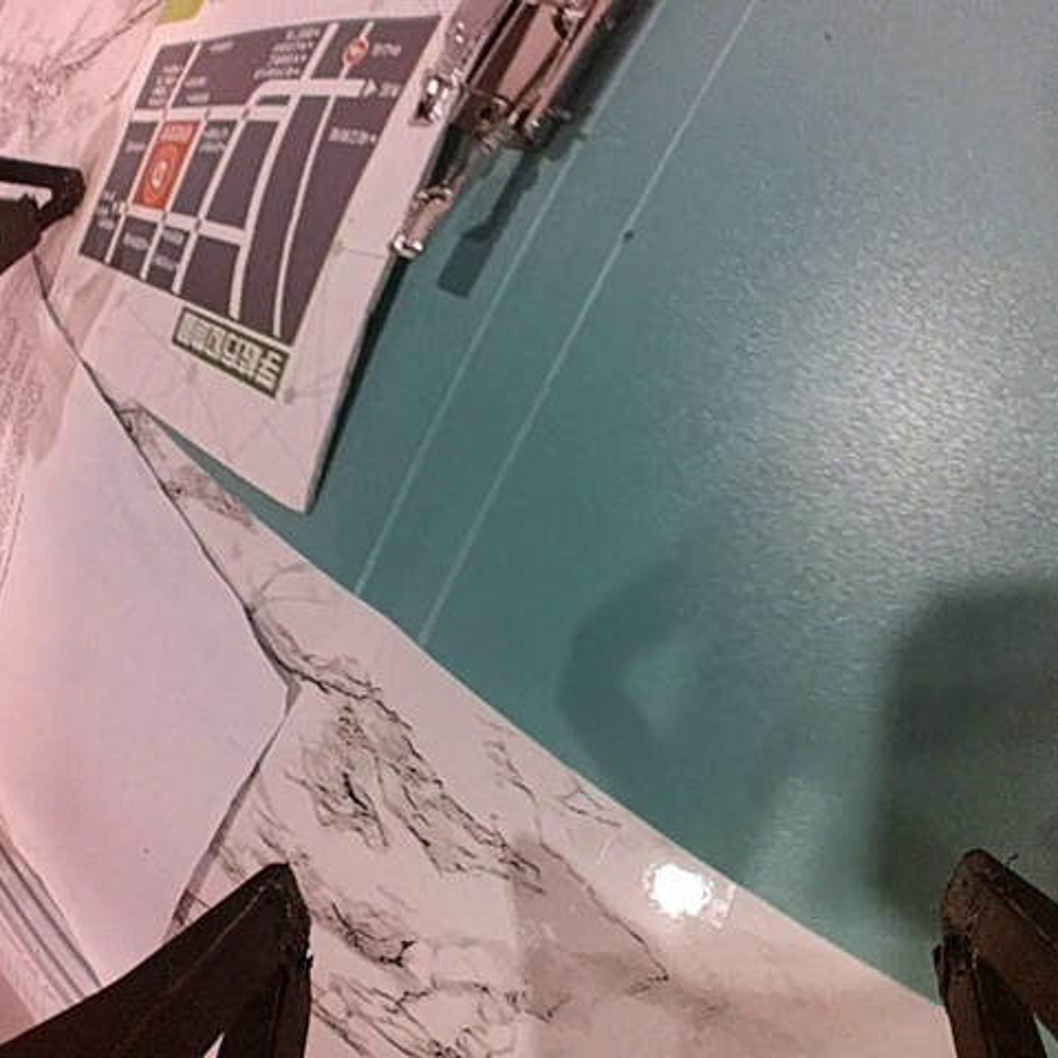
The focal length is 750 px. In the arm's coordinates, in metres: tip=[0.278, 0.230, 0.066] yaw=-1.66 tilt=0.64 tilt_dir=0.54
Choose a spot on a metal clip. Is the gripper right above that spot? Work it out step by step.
Metal clip: at (508, 71)
Spot straight below the gripper: (710, 827)
Gap right in the picture ≈ -0.036 m
Gap up in the picture ≈ 0.155 m
Picture right, in the arm's axes = (cos(yaw), sin(yaw)) = (cos(-1.66), sin(-1.66)) = (-0.089, -0.996)
Picture up, in the arm's axes = (-sin(yaw), cos(yaw)) = (0.996, -0.089)
Move = gap right × picture right + gap up × picture up = -0.036 × (-0.089, -0.996) + 0.155 × (0.996, -0.089) = (0.158, 0.022) m
Target = tip + move = (0.278, 0.230) + (0.158, 0.022) = (0.436, 0.252) m
Length of the move = √(0.158² + 0.022²) = 0.160 m
Lined up (within 0.02 m)? 0.160 ≥ 0.02, so no
